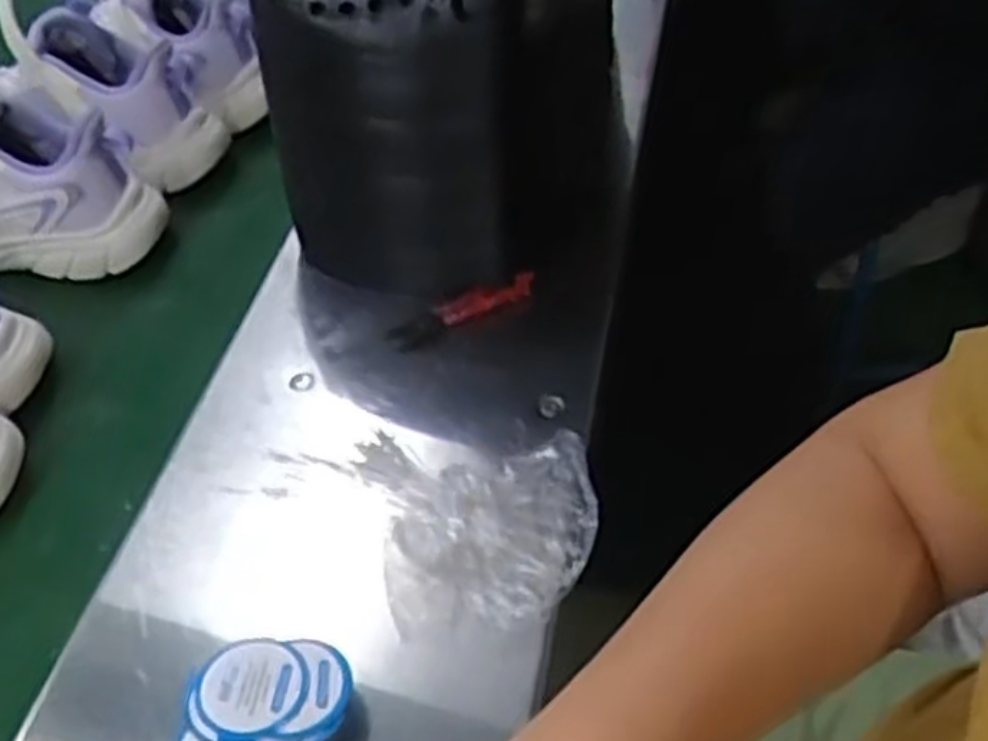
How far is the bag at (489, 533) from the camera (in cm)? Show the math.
Edges: (357, 475), (589, 477)
True size ≈ 12.4 cm
Size in the image = √((589 - 357)² + (477 - 475)²) = 232 px
Focal length ≈ 1030 px
Distance from the camera = focal length × true size / size in the image = 1030 × 12.4 / 232 = 55.1 cm
